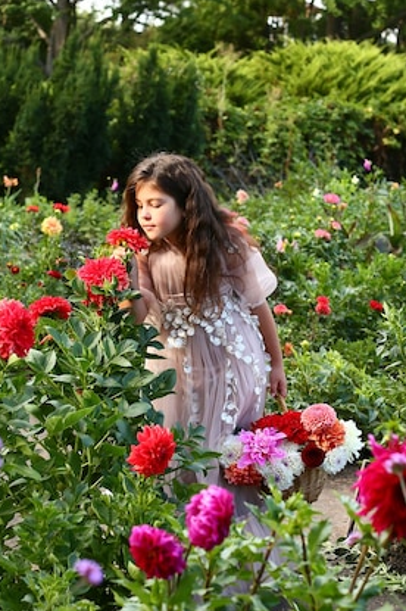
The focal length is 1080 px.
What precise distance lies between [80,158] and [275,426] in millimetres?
6494

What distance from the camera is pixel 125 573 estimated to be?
226 cm

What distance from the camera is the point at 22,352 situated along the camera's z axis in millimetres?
2089

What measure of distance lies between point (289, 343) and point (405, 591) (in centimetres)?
153

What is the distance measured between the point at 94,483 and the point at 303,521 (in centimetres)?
86

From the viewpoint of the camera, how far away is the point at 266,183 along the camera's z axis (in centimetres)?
1094

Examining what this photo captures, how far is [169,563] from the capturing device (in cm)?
132

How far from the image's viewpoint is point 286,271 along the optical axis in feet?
18.4

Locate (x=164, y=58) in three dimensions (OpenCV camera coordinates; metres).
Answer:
(-0.48, -3.00, 13.26)

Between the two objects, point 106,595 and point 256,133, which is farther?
point 256,133

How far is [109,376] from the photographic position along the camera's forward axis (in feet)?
7.76

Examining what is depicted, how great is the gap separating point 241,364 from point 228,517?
1856 millimetres

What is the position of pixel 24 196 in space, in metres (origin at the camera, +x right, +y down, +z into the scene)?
(-1.46, -0.89, 8.87)

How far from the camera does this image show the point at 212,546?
1.39 metres

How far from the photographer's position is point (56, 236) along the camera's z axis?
5.38 m

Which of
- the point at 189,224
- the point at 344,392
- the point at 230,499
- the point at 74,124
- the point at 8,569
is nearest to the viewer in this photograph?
the point at 230,499

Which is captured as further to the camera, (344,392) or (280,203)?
(280,203)

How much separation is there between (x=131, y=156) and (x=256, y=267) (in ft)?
21.8

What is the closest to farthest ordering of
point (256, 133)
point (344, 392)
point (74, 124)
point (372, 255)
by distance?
point (344, 392)
point (372, 255)
point (74, 124)
point (256, 133)

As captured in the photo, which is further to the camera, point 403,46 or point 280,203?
point 403,46

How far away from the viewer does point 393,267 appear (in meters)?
5.31

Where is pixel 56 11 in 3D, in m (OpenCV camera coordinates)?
(-2.27, -4.55, 16.86)

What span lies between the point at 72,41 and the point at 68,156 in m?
1.29
